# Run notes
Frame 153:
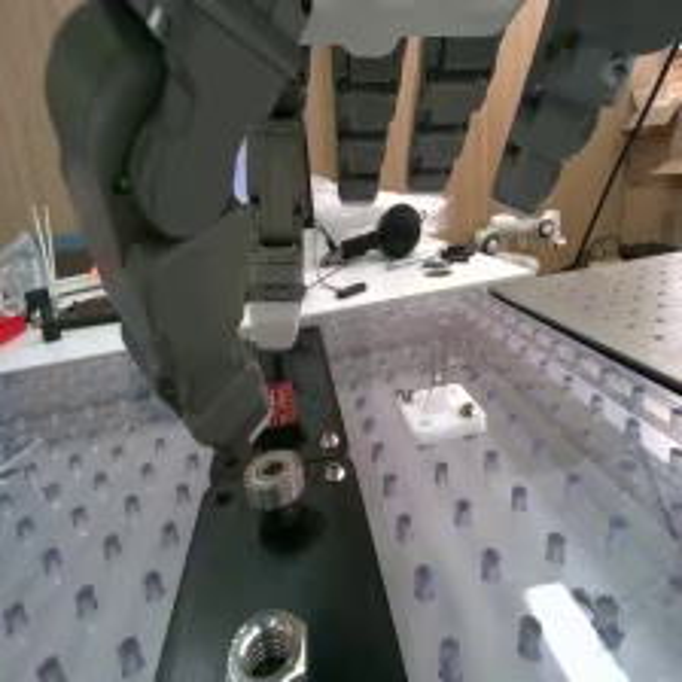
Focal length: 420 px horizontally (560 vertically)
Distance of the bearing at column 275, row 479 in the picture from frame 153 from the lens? 157 mm
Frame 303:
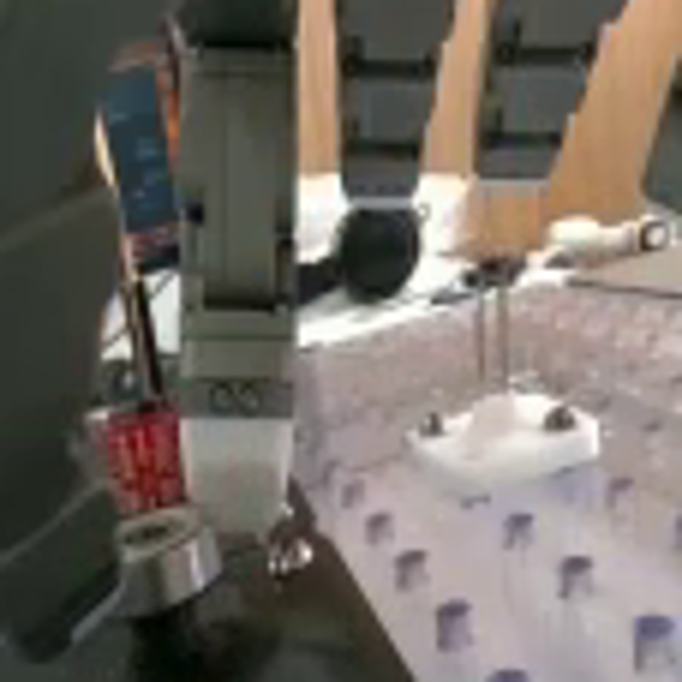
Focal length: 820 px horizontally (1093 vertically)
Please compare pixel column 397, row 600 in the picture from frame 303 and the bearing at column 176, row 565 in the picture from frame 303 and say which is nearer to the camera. The bearing at column 176, row 565 in the picture from frame 303
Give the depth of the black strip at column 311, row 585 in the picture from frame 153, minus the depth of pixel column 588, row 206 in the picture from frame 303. -2717 mm
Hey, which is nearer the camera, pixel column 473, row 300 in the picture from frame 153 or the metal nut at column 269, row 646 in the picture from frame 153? The metal nut at column 269, row 646 in the picture from frame 153
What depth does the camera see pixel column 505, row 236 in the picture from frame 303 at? 2752 mm
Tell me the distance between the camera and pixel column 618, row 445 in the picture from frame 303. 202 mm
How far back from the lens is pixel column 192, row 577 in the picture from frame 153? 145 mm
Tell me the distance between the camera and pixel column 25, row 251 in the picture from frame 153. 1018 mm
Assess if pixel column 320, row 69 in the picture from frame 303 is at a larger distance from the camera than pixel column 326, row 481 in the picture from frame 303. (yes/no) Yes
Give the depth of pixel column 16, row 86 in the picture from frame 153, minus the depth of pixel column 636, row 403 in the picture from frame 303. 2091 mm
